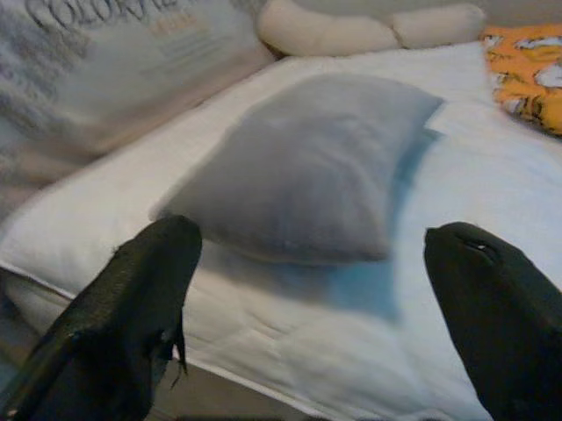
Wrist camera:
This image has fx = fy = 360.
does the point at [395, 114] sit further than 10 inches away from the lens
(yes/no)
yes
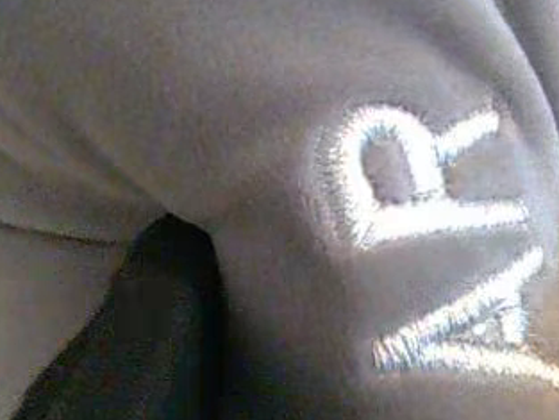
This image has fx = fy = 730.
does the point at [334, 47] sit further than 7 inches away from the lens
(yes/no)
no
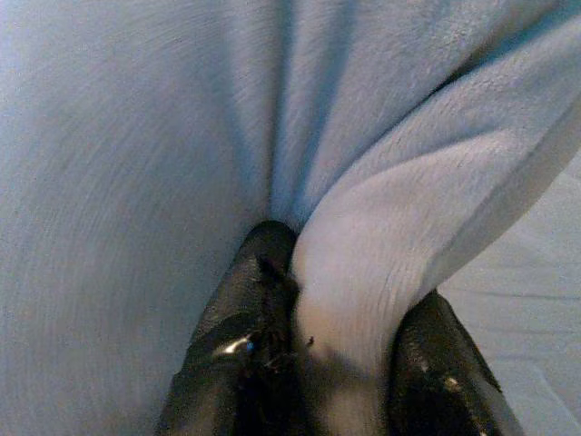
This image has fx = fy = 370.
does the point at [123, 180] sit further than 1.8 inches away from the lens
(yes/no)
yes
